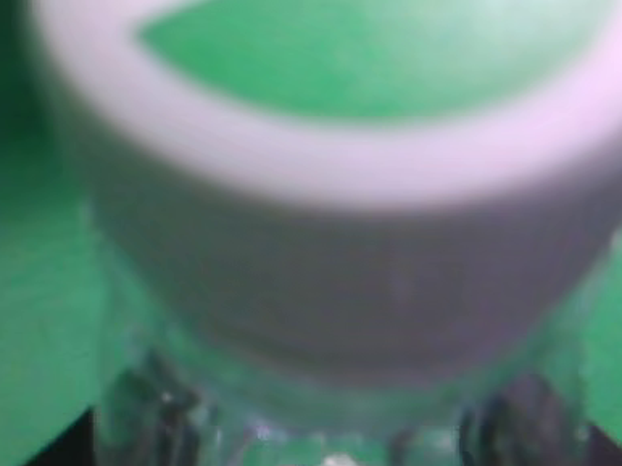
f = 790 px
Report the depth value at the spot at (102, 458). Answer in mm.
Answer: 84 mm
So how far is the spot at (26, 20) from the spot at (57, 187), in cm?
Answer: 12 cm
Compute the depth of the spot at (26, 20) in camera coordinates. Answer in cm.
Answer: 46 cm
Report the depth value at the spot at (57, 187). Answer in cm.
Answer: 41 cm
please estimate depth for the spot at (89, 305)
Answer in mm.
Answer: 379 mm
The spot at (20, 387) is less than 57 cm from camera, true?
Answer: yes
